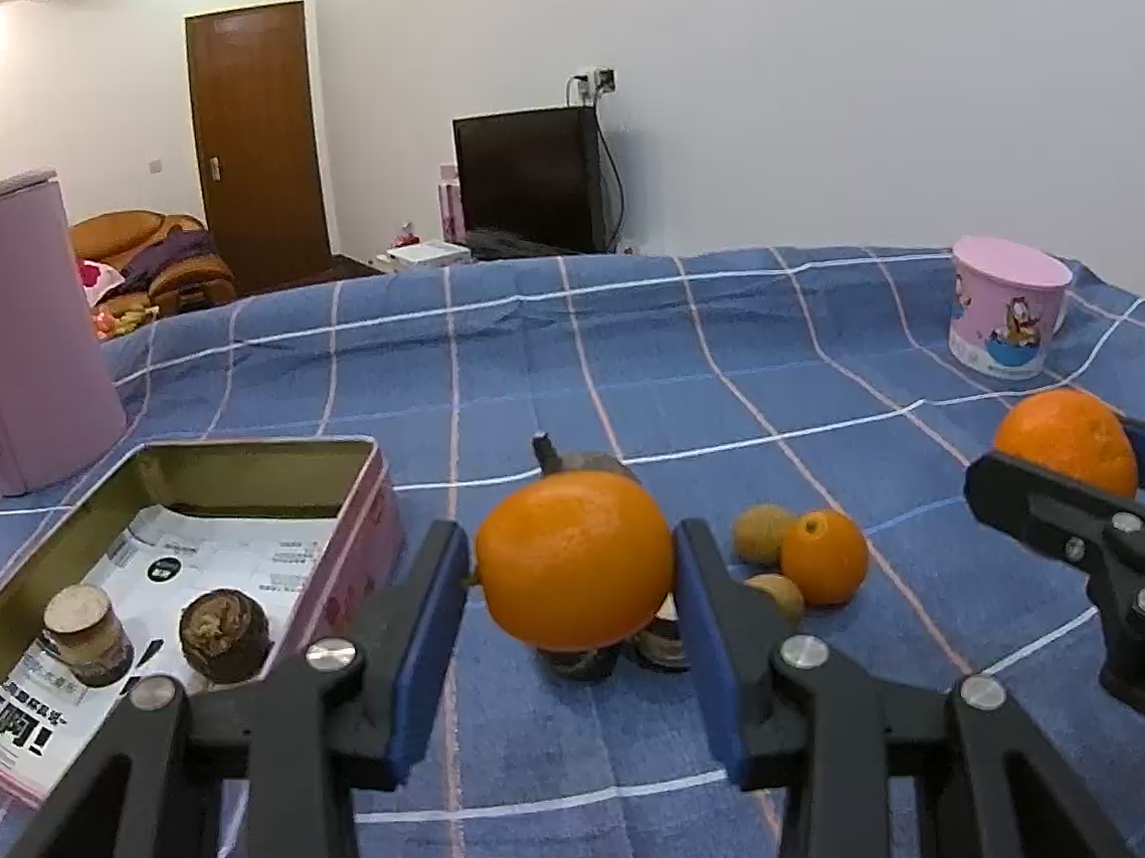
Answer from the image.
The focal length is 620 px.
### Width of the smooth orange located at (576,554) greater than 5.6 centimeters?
no

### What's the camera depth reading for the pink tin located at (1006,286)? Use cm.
34.7

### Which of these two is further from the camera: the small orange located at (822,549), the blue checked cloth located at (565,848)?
small orange

